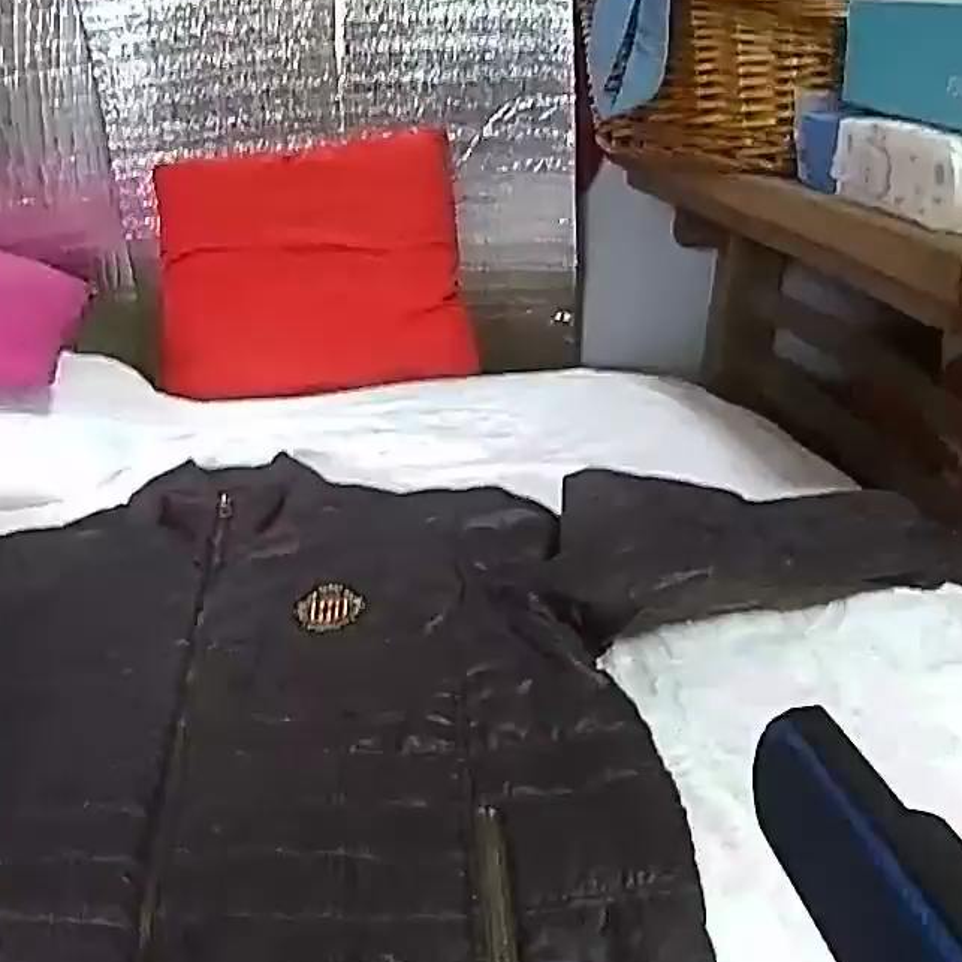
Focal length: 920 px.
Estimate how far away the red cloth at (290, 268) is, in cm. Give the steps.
Physical size ≈ 40.0 cm
Endpoints: (162, 283), (456, 251)
Size in the image = √((456 − 162)² + (283 − 251)²) = 296 px
Depth = focal length × physical size ÷ size in the image = 920 × 40.0 ÷ 296 = 124.3 cm
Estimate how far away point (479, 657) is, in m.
0.562
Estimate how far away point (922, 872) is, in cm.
7.3
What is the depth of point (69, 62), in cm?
120.6
